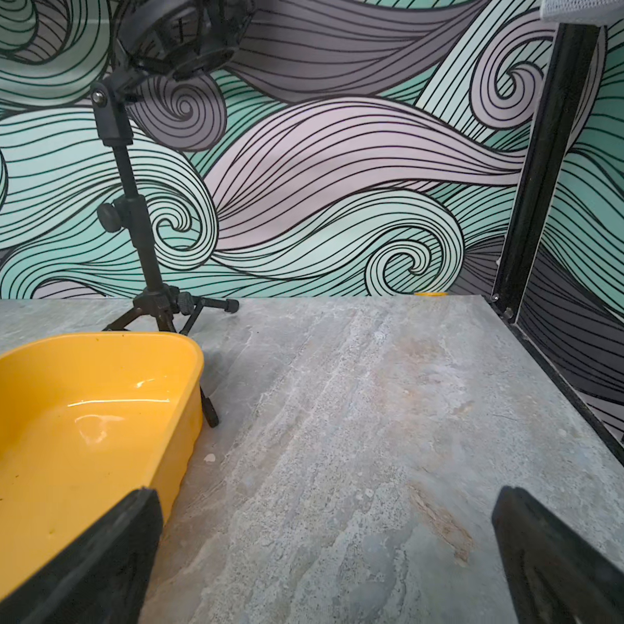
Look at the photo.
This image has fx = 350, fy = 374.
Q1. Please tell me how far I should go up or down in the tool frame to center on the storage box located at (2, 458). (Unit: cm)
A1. Down by 11.5 cm

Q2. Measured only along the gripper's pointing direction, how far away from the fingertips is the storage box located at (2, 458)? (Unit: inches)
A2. 4.5 in

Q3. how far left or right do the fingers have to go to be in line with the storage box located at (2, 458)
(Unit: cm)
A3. Left by 23.1 cm

